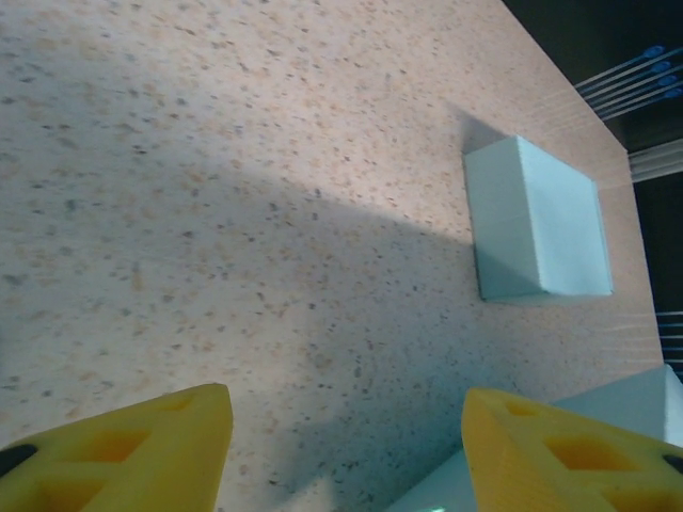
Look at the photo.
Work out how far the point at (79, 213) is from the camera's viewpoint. 124mm or so.
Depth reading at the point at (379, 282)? 210mm or so.
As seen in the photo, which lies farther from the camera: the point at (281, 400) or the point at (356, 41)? The point at (356, 41).
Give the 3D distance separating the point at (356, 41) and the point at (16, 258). Estimated: 197mm.
